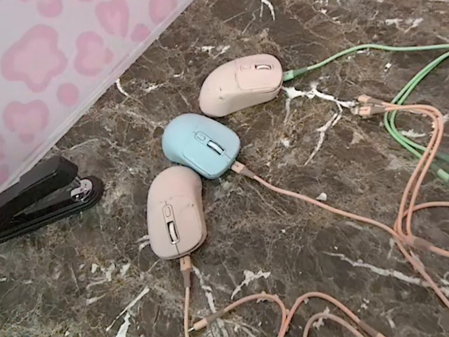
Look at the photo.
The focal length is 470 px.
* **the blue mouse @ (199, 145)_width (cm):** 5.8
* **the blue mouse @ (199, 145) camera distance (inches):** 20.6
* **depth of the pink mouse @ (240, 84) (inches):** 21.8
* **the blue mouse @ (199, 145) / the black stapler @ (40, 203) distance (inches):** 8.9
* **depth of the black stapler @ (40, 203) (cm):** 58.3
